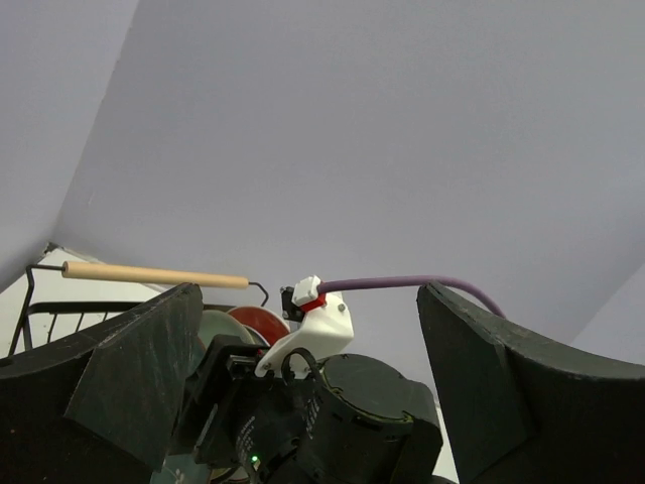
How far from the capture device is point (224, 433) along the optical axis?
27.5 cm

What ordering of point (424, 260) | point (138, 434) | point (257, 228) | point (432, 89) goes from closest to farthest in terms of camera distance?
point (138, 434) → point (432, 89) → point (257, 228) → point (424, 260)

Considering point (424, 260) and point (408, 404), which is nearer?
point (408, 404)

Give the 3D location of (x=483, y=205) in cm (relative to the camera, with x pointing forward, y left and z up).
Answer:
(81.7, -32.8, 8.8)

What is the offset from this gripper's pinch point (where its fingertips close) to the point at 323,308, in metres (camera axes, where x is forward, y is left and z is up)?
(0.131, -0.004, -0.027)

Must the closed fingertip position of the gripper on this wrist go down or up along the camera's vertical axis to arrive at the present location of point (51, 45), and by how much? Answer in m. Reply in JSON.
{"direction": "up", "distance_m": 0.246}

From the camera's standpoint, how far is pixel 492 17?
665mm

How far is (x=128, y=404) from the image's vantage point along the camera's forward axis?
0.311 ft

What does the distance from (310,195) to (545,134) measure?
47.6cm

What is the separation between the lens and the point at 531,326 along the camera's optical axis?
970mm

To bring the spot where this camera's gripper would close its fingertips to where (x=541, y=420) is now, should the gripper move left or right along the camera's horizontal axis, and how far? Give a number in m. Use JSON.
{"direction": "right", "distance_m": 0.044}

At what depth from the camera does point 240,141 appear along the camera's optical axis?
714mm

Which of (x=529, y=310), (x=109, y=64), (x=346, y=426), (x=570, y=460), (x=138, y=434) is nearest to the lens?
(x=570, y=460)

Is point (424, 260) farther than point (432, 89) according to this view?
Yes

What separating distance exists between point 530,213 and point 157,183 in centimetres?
76.0

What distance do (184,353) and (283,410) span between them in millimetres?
150

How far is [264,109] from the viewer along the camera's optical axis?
69.5 centimetres

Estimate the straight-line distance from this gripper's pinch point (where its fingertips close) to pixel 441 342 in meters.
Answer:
0.051

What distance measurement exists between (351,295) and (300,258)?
146 mm

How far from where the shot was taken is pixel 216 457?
0.279m

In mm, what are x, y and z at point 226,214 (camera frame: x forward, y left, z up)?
(768, 193, 65)

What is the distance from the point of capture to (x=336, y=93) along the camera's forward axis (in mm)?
695

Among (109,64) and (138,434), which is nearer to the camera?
(138,434)

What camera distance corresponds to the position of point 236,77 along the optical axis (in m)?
0.668

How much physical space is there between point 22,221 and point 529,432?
0.725 m

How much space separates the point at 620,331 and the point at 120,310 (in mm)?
1042

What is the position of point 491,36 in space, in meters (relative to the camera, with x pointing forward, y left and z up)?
(0.679, -0.289, 0.366)
